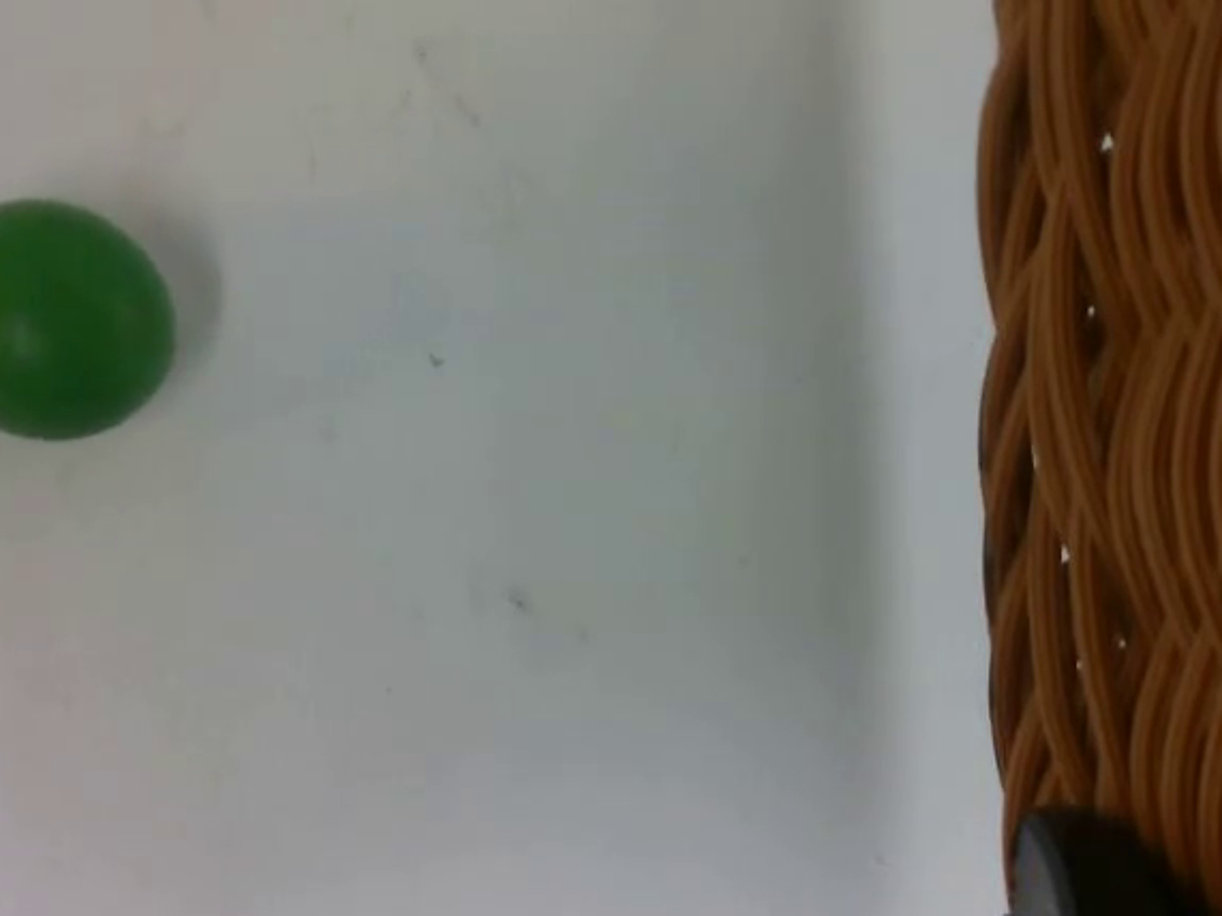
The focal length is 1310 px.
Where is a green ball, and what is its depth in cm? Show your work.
Position in the image: (52, 317)
Edges: (60, 202), (60, 439)
Size in pixels = 439 − 202 = 237 px
Real size ≈ 4.3 cm
Depth = focal length × real size ÷ size in pixels = 1310 × 4.3 ÷ 237 = 23.8 cm
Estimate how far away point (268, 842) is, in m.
0.279
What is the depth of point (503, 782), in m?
0.303
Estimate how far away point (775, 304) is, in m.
0.343
